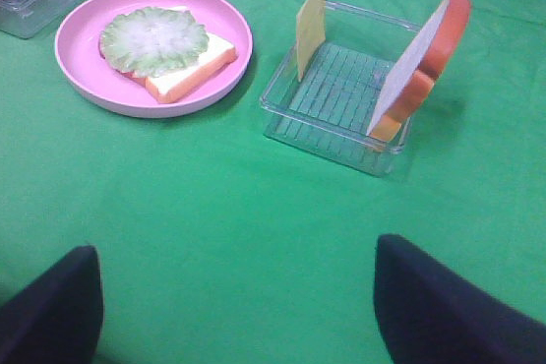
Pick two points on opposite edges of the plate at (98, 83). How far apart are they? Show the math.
True size ~ 19.9 cm
Edges: (55, 50), (251, 50)
Size in the image = 251 - 55 = 196 px
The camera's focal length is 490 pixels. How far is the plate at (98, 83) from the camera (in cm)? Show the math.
Depth = focal length * true size / size in the image = 490 * 19.9 / 196 = 49.8 cm
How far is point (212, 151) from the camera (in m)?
0.460
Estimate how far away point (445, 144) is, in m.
0.483
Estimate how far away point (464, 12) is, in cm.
39.4
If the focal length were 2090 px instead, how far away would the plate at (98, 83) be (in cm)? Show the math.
Depth = focal length * true size / size in the image = 2090 * 19.9 / 196 = 212.2 cm
